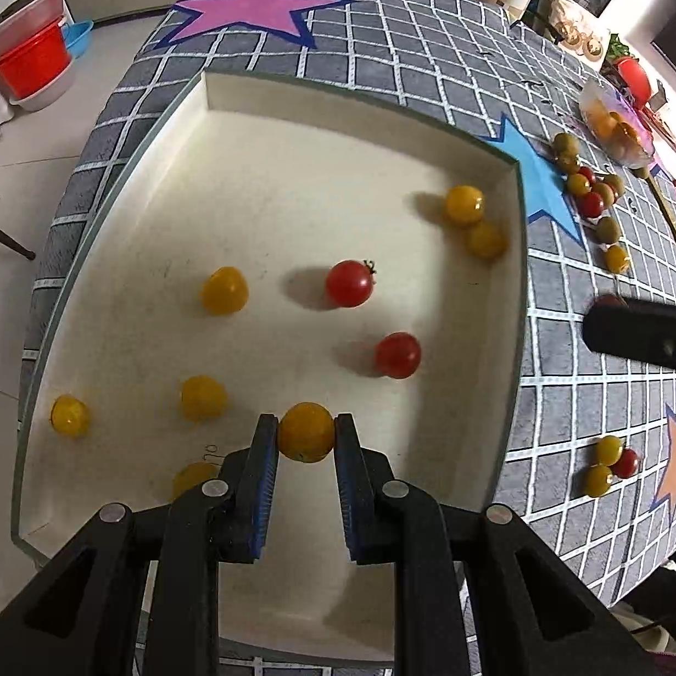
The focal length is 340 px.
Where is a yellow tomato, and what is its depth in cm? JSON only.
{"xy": [306, 432], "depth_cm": 11.1}
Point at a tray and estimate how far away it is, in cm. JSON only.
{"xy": [520, 314], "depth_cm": 14.2}
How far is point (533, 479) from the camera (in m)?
0.159
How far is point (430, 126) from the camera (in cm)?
16.7
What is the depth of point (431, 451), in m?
0.156
